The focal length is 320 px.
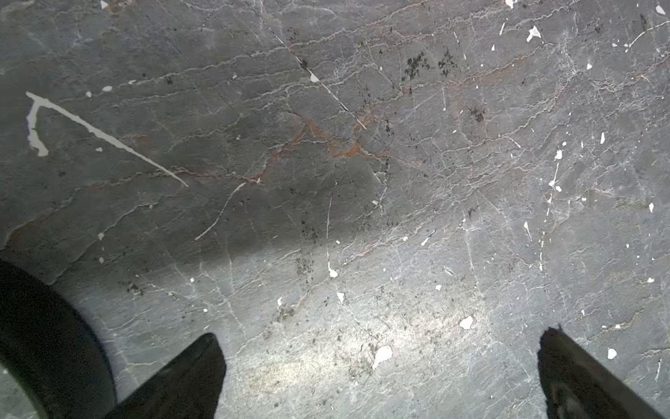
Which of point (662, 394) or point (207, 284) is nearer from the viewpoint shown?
point (207, 284)

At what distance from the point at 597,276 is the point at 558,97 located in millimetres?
112

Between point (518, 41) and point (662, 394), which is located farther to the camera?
point (662, 394)

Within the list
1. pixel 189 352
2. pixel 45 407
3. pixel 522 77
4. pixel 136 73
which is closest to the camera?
pixel 189 352

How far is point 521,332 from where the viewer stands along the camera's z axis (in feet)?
0.613

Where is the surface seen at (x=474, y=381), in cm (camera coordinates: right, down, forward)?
(8.1, 9.2, 18.5)

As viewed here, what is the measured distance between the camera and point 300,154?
0.545 ft

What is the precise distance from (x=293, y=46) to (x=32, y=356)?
0.499ft

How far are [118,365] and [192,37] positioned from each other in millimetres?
142

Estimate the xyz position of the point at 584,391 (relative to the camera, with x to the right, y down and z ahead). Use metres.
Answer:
(0.053, 0.036, 0.065)

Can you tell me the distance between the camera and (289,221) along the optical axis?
6.60 inches

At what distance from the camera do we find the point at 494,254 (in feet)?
0.597

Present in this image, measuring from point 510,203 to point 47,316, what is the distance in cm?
22.2

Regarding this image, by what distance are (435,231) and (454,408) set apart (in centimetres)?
9.4

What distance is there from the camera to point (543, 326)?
189 mm

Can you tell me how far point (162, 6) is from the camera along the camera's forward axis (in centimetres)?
15.5

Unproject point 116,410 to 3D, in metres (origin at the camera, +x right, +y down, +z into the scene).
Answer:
(-0.042, 0.036, 0.074)

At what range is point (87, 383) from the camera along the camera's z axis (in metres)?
0.149

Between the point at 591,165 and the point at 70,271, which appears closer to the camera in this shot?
the point at 70,271

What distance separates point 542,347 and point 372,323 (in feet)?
0.342

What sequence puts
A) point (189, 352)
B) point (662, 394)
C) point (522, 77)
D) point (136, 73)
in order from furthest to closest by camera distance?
point (662, 394), point (522, 77), point (136, 73), point (189, 352)

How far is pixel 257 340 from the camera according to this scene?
6.69 inches

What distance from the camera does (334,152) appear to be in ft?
0.550
